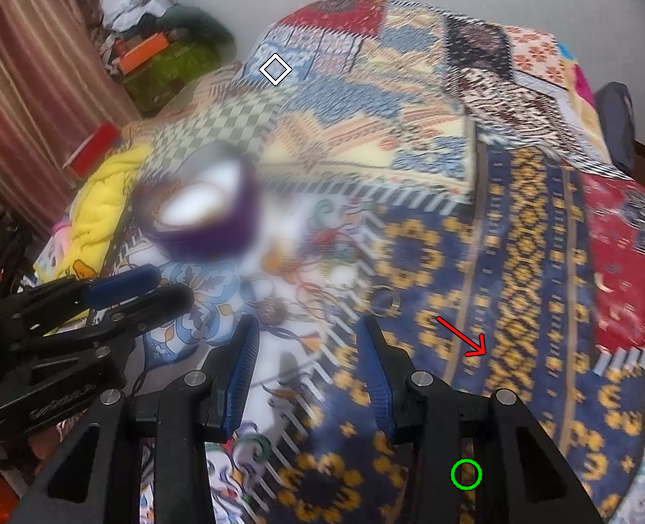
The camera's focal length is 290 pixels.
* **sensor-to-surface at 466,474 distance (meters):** 0.095
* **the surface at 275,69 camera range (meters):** 0.451
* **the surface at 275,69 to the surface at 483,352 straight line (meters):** 0.546
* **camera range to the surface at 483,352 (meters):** 0.136
